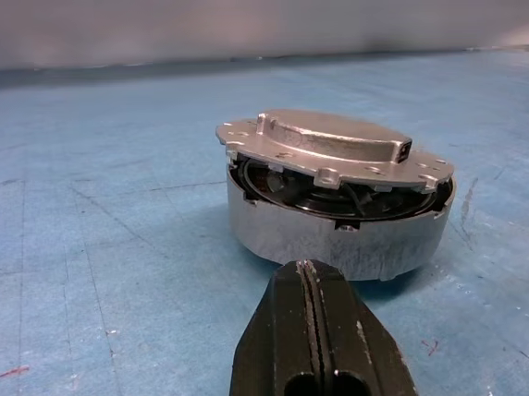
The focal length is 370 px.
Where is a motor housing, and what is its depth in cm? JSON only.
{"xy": [326, 242], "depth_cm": 11.6}
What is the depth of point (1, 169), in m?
0.23
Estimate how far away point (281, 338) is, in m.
0.07
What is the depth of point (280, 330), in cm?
6.8
